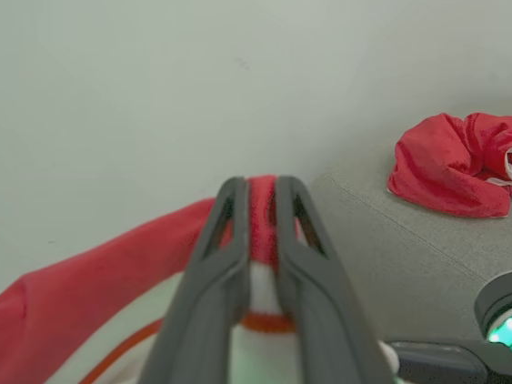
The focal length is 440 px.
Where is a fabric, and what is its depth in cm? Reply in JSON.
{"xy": [480, 160], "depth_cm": 55.0}
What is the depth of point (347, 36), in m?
0.882
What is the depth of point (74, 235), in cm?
70.9
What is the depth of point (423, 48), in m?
1.032
